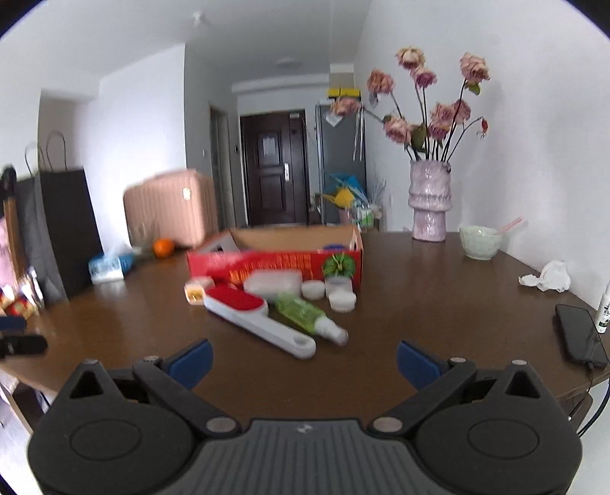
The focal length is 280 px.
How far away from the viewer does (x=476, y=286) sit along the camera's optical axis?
0.451 metres

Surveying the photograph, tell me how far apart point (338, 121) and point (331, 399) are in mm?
3203

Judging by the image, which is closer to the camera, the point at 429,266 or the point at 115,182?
the point at 429,266

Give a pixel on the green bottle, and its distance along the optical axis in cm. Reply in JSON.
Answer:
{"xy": [309, 316], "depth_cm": 34.7}

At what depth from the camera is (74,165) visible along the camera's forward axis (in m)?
2.584

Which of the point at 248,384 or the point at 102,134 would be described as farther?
the point at 102,134

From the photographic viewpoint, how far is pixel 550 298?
0.370 m

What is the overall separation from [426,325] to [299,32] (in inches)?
131.37

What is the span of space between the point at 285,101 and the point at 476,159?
14.466 feet

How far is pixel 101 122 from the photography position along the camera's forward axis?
241.4 cm

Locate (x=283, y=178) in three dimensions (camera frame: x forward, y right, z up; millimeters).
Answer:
(4707, -402, 1672)

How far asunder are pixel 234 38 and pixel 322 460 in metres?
3.532

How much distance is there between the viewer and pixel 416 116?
4.023ft

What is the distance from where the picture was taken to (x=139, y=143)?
2528 mm

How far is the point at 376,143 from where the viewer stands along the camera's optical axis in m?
2.363

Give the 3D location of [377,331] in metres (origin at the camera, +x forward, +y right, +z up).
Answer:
(0.351, 0.091, -0.071)

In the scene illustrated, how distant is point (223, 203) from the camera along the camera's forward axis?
4.030 metres

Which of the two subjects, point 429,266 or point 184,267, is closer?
point 429,266
